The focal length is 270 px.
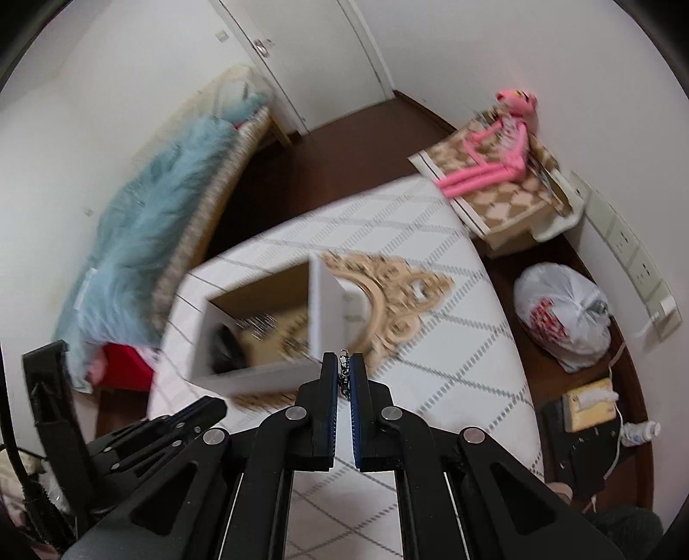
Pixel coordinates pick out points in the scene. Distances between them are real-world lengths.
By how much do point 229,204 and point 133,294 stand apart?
1.578 meters

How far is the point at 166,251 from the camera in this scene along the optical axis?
64.3 cm

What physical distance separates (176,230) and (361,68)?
204.5 centimetres

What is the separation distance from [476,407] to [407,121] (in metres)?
1.857

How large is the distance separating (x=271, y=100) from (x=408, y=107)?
109.2 centimetres

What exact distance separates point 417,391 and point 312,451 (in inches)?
7.15

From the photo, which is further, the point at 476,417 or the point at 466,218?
the point at 466,218

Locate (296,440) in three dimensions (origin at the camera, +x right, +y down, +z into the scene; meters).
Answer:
(-0.014, 0.044, 0.070)

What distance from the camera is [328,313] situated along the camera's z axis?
0.255m

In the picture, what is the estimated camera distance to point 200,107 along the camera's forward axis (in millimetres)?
1603

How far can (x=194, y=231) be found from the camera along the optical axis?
0.766m

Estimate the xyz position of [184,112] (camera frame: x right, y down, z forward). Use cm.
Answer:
(-136.6, -156.3, 159.7)

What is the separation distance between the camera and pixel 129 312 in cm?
46.7

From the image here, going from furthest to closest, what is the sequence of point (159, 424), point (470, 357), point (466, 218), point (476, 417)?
1. point (466, 218)
2. point (470, 357)
3. point (476, 417)
4. point (159, 424)

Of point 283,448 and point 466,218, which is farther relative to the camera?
point 466,218

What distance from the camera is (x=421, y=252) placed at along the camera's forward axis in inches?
12.13

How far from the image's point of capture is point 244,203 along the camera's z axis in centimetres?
173.1

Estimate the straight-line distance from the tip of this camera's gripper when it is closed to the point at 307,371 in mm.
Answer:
108

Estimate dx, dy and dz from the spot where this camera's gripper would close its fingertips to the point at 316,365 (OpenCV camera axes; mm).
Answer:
(-23, 24, 86)

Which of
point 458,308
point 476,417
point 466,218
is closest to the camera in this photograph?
point 476,417

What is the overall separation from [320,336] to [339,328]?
0.178 feet

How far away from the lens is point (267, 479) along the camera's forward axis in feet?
0.164

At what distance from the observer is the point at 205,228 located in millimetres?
817

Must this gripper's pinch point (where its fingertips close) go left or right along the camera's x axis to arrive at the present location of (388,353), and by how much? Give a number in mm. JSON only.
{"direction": "right", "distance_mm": 45}

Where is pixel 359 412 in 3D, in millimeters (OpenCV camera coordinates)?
(5, 39, 81)

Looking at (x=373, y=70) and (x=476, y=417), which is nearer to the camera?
(x=476, y=417)

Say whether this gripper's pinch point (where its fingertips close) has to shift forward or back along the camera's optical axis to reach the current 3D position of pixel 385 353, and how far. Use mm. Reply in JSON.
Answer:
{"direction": "forward", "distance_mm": 130}
